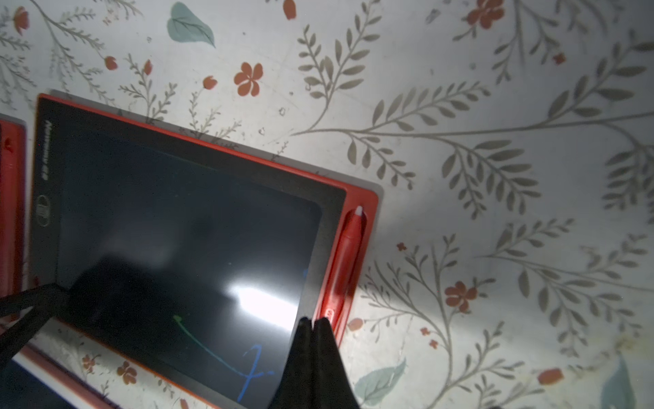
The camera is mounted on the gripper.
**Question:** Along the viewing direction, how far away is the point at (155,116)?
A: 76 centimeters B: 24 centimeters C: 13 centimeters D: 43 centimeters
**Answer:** C

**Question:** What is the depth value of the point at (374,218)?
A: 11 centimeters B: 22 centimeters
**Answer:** A

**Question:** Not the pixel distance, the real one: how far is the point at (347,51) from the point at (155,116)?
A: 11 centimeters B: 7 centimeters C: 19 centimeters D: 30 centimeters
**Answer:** A

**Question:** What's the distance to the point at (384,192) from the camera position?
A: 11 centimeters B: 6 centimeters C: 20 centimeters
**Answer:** A

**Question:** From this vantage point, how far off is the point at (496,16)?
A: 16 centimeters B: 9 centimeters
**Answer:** B

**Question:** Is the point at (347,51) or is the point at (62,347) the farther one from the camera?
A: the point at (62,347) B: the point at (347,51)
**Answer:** A

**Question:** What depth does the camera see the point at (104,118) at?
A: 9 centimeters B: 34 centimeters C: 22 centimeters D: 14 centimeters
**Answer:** D

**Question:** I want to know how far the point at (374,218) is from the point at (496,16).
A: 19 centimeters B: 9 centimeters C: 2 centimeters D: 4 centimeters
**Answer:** B

